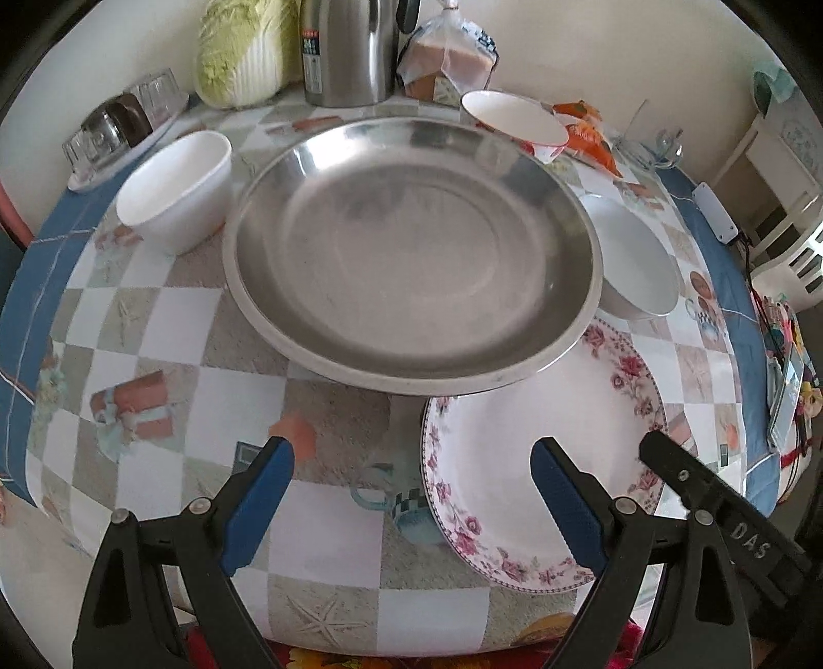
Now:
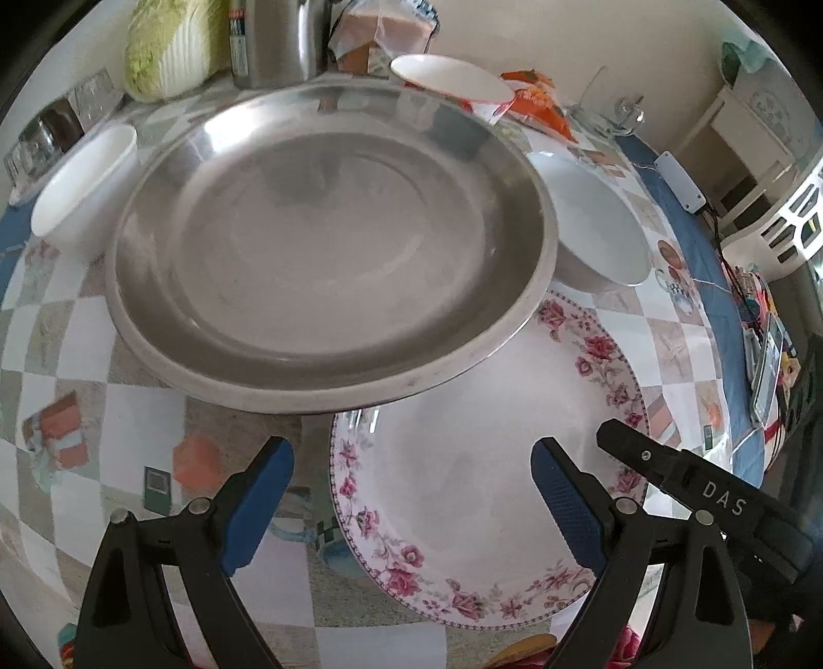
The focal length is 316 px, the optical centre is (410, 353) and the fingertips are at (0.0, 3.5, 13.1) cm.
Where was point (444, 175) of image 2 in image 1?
[512, 213]
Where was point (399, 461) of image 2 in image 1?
[469, 447]
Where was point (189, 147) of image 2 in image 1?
[293, 163]
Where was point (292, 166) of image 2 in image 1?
[384, 191]
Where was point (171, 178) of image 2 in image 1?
[280, 189]
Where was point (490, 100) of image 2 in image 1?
[550, 144]
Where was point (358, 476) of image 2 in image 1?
[438, 454]
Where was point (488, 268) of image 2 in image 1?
[547, 299]
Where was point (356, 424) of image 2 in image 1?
[441, 412]
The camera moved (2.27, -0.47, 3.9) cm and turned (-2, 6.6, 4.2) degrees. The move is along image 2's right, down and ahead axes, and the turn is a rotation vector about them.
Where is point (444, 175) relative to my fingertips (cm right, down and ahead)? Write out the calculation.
Same point in image 1: (512, 213)
Lens distortion: too large to triangulate
Depth by eye ~ 17.6 cm
Right of the camera ~ 2.2 cm
Down from the camera ~ -11.3 cm
From the fingertips = (right, down, depth) - fingertips = (2.2, -11.3, 17.6) - (0.0, 3.5, 13.1) = (2.2, -14.8, 4.5) cm
Would closing now pinch that exact spot? no
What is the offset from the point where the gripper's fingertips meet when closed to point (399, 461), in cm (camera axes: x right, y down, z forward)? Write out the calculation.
Same point in image 1: (469, 447)
Lens distortion: too large to triangulate
Depth by eye ~ 14.4 cm
Right of the camera ~ -0.5 cm
Down from the camera ~ 5.1 cm
From the fingertips = (right, down, depth) - fingertips = (-0.5, 5.1, 14.4) - (0.0, 3.5, 13.1) = (-0.5, 1.6, 1.3) cm
Would closing now pinch that exact spot? no
